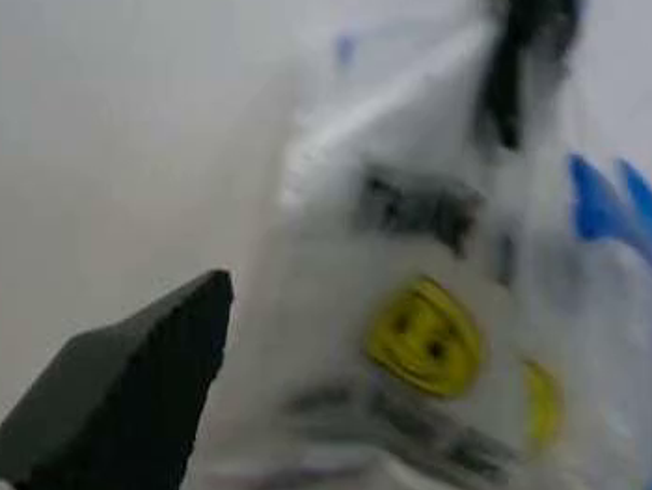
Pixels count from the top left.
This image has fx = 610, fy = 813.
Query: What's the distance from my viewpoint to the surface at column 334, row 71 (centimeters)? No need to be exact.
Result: Estimated at 41 centimeters.
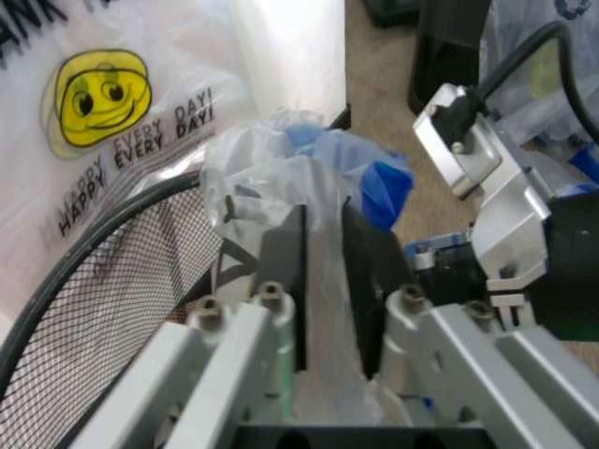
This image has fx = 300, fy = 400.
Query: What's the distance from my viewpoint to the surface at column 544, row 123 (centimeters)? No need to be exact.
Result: Estimated at 59 centimeters.
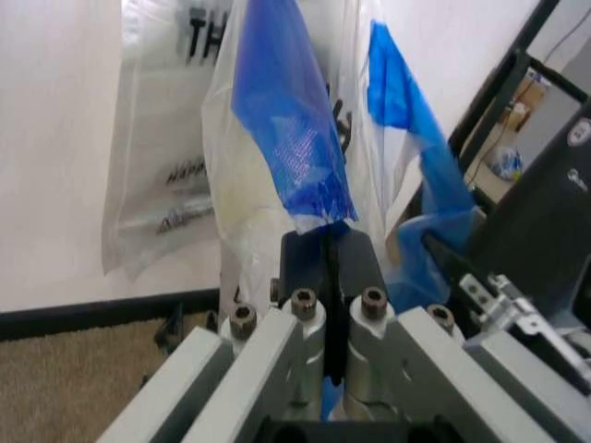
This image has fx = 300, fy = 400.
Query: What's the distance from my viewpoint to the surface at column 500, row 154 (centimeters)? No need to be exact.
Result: Estimated at 219 centimeters.
